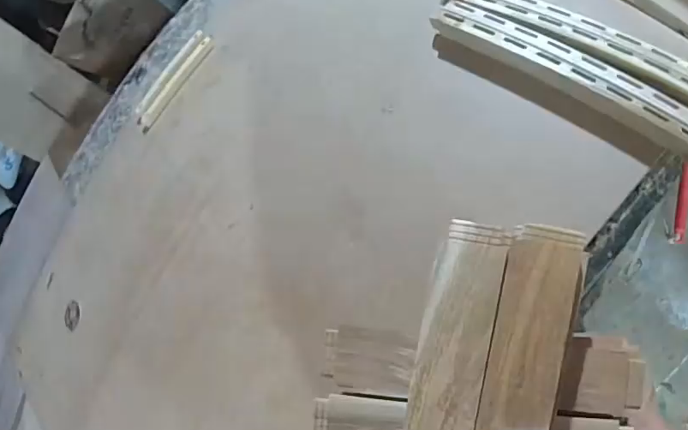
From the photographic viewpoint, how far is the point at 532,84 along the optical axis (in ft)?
2.142

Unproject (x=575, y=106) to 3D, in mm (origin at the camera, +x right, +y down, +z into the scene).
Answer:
(284, -149, 619)

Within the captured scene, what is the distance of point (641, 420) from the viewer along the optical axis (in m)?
0.414

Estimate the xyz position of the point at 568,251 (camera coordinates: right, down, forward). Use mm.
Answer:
(141, 21, 310)

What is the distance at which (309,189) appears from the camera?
767 millimetres

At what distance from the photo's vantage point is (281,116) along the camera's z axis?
2.784 ft

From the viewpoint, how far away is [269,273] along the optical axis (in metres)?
0.752

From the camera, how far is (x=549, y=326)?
0.301 m

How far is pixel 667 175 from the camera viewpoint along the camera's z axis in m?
0.599

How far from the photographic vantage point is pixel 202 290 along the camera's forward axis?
0.801 m

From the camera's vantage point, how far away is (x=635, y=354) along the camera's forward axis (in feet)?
1.052

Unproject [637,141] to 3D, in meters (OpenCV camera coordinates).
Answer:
(0.354, -0.106, 0.580)
